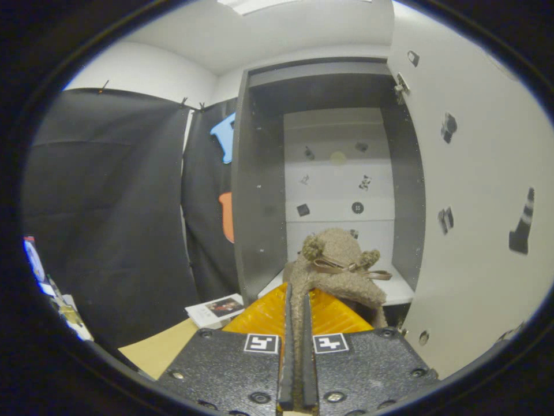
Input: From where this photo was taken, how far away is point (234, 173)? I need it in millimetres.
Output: 359
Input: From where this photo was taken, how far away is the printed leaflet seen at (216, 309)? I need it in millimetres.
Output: 573
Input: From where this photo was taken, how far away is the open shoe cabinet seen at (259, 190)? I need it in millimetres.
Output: 444
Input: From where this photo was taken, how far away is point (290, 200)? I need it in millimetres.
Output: 612
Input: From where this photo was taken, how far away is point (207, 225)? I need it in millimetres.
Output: 927
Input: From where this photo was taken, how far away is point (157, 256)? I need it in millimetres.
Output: 833
